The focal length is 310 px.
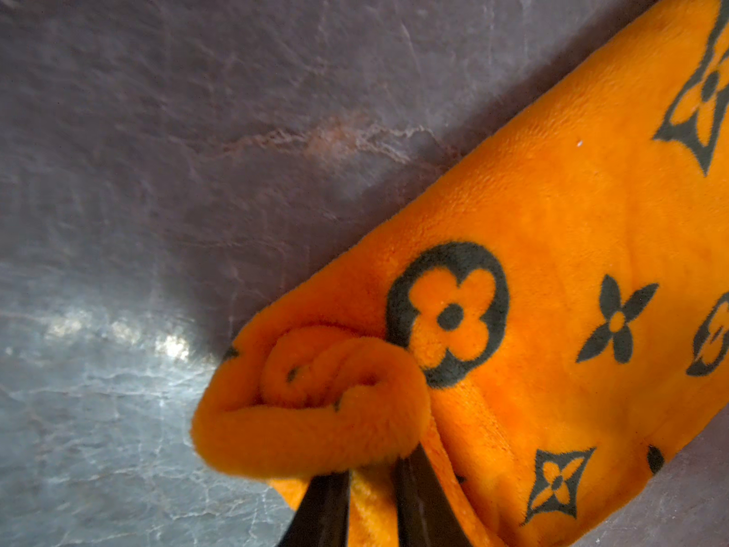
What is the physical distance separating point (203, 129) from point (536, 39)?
10.9 centimetres

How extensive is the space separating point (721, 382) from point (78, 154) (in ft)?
1.130

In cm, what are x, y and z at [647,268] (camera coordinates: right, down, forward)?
(13.2, -0.2, 13.8)

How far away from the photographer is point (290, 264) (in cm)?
10.0

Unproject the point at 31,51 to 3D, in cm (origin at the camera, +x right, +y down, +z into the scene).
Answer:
(-7.1, -4.5, 6.7)

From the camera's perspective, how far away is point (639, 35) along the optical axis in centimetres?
9.9

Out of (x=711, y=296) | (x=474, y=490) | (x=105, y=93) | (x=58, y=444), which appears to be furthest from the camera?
(x=711, y=296)

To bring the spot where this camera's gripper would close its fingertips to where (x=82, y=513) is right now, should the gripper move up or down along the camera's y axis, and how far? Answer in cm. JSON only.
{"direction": "down", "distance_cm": 2.4}

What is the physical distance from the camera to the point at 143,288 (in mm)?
89

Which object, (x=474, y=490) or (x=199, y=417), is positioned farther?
(x=474, y=490)

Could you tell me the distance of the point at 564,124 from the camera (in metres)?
0.099

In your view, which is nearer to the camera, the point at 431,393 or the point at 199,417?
the point at 199,417

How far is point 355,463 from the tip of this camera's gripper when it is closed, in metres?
0.027

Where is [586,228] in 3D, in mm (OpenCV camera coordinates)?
(87, -17, 117)

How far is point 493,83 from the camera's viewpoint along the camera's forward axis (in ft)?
0.331

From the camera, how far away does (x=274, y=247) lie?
96mm

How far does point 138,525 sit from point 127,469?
2.5 centimetres

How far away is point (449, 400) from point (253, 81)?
0.386ft

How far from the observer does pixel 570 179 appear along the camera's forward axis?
10.6 cm

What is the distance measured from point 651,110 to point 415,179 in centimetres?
9.1

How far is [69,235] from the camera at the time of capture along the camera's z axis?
0.261ft

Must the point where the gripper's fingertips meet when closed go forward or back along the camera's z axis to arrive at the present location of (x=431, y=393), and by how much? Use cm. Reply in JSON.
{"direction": "forward", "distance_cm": 1.7}

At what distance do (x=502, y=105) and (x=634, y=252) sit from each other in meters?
0.089

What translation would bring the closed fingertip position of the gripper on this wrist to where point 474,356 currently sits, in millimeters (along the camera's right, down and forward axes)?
(40, -20, 22)

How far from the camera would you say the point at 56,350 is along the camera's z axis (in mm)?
87

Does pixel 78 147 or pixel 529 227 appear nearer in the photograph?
pixel 78 147

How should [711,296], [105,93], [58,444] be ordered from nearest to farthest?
1. [105,93]
2. [58,444]
3. [711,296]
